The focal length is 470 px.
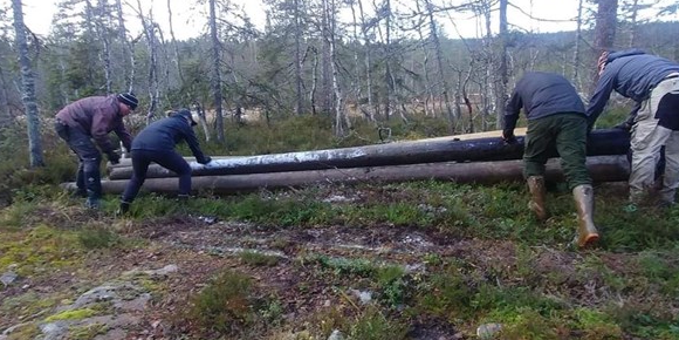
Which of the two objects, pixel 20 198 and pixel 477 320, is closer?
pixel 477 320

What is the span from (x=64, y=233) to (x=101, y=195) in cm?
195

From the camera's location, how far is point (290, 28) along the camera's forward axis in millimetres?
20850

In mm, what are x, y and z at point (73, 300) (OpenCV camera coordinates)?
(-2494, 1222, 4439)

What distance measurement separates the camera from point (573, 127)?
4817 mm

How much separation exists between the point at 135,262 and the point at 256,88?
473 inches

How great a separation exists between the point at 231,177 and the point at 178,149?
5.24 m

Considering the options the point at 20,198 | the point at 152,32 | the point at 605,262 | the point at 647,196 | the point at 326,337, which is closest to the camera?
the point at 326,337

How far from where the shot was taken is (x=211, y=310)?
12.4 feet

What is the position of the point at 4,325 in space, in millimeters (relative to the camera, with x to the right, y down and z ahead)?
(-2940, 1359, 4170)

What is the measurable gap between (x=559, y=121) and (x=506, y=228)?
1.26 meters

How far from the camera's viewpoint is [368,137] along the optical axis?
48.1 ft

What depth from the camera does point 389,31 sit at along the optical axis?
2218 cm

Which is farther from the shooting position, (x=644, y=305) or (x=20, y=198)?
(x=20, y=198)

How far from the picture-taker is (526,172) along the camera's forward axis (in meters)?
5.26

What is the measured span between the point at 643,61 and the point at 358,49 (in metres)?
20.7

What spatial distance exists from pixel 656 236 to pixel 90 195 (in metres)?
7.75

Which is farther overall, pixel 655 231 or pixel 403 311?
pixel 655 231

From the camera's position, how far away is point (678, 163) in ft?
16.1

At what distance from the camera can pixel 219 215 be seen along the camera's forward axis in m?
6.65

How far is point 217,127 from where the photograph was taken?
1478 cm

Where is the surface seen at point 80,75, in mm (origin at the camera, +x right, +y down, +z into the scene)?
(-9716, -3547, 17641)

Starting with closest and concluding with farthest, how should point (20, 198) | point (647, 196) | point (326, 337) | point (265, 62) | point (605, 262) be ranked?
point (326, 337), point (605, 262), point (647, 196), point (20, 198), point (265, 62)
